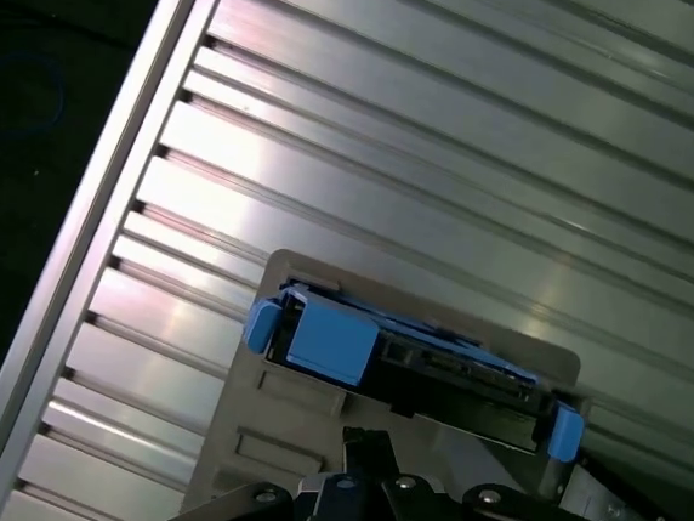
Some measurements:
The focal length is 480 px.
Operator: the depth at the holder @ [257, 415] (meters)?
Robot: The holder @ [257, 415] is at a depth of 0.306 metres.
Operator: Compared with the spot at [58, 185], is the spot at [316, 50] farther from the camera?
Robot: Nope.
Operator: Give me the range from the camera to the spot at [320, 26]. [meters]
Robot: The spot at [320, 26] is at a depth of 0.316 metres.
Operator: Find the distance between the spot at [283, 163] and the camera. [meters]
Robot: The spot at [283, 163] appears at a camera distance of 0.315 metres.
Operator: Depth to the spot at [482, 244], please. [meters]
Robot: The spot at [482, 244] lies at roughly 0.321 metres from the camera.
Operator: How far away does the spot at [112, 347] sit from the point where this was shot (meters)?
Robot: The camera is separated from the spot at [112, 347] by 0.310 metres.
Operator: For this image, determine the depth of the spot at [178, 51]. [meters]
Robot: The camera sees the spot at [178, 51] at a depth of 0.311 metres.
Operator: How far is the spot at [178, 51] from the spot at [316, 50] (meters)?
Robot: The distance from the spot at [178, 51] to the spot at [316, 50] is 0.090 metres.
